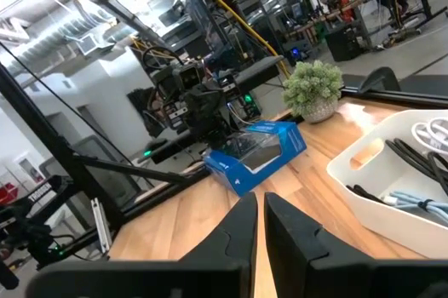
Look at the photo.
Question: closer one? the blue box / the white plastic tray
Answer: white plastic tray

Question: From this photo, how wide is the small green plant? In millimeters, please. Just the number.
Answer: 126

Question: For the log: distance between the small green plant at (313, 84) and the white plastic tray at (387, 174)? In millimeters, please. Just the number.
Answer: 320

